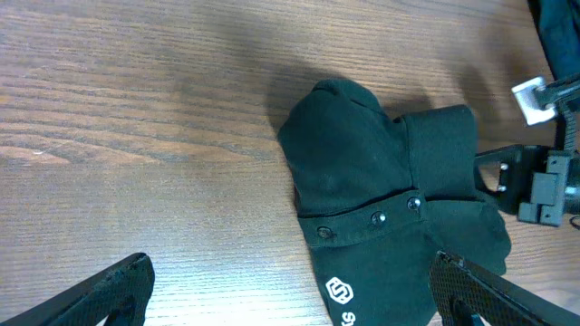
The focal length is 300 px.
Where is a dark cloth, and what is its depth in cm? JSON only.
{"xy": [373, 164], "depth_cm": 24.7}
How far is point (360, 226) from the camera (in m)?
0.25
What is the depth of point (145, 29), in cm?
28.9
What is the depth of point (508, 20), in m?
0.42
